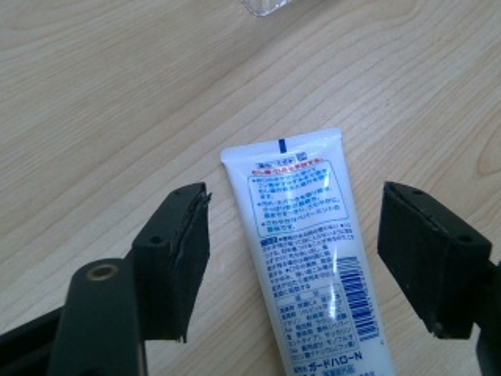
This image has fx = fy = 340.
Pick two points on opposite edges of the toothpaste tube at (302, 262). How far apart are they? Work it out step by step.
Actual span ≈ 4.6 cm
Edges: (259, 272), (363, 249)
Apparent span = √((363 - 259)² + (272 - 249)²) = 107 px
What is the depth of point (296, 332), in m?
0.129
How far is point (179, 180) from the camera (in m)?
0.173
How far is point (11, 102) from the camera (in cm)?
18.3
